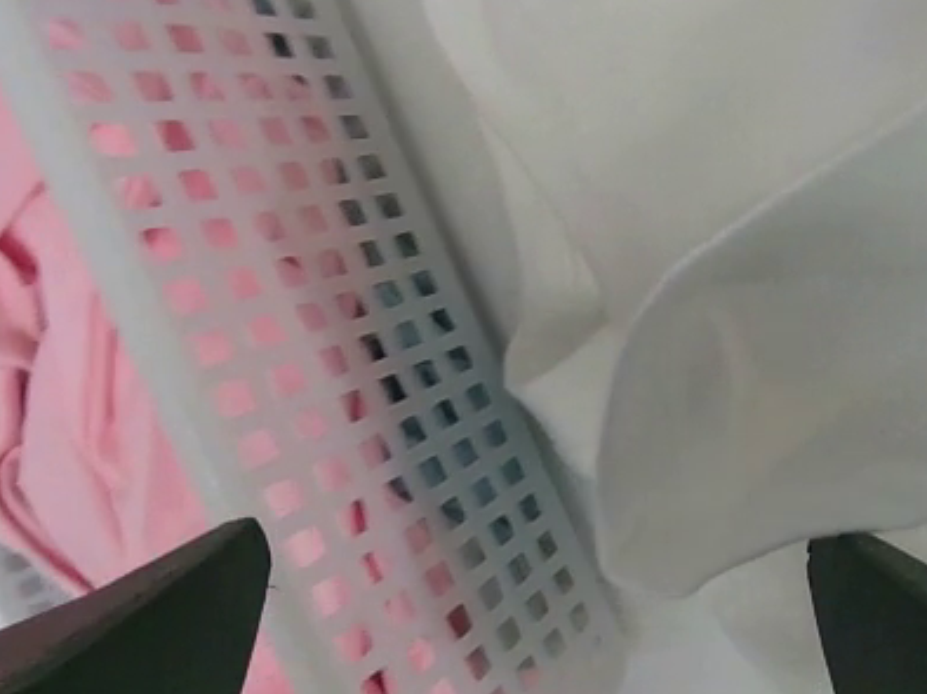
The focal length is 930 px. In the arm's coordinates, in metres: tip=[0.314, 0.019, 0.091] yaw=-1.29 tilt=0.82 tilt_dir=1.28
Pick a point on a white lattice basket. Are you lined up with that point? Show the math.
White lattice basket: pixel (299, 288)
Going straight down, the gripper lands at: (771, 391)
Error right in the picture ≈ -0.078 m
Error up in the picture ≈ 0.021 m
Picture right, in the arm's axes = (cos(yaw), sin(yaw)) = (cos(-1.29), sin(-1.29)) = (0.277, -0.961)
Picture up, in the arm's axes = (-sin(yaw), cos(yaw)) = (0.961, 0.277)
Move = error right * picture right + error up * picture up = -0.078 * (0.277, -0.961) + 0.021 * (0.961, 0.277) = (-0.001, 0.081) m
Target = tip + move = (0.314, 0.019) + (-0.001, 0.081) = (0.313, 0.100) m
Length of the move = sqrt((-0.001)^2 + 0.081^2) = 0.081 m
Lined up (within 0.02 m)? 0.081 >= 0.02, so no
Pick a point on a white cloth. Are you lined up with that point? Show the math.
White cloth: pixel (787, 69)
Going straight down, the gripper lands at: (771, 391)
Error right in the picture ≈ -0.004 m
Error up in the picture ≈ 0.066 m
Picture right, in the arm's axes = (cos(yaw), sin(yaw)) = (cos(-1.29), sin(-1.29)) = (0.277, -0.961)
Picture up, in the arm's axes = (-sin(yaw), cos(yaw)) = (0.961, 0.277)
Move = error right * picture right + error up * picture up = -0.004 * (0.277, -0.961) + 0.066 * (0.961, 0.277) = (0.062, 0.022) m
Target = tip + move = (0.314, 0.019) + (0.062, 0.022) = (0.376, 0.041) m
Length of the move = sqrt(0.062^2 + 0.022^2) = 0.066 m
Lined up (within 0.02 m)? 0.066 >= 0.02, so no
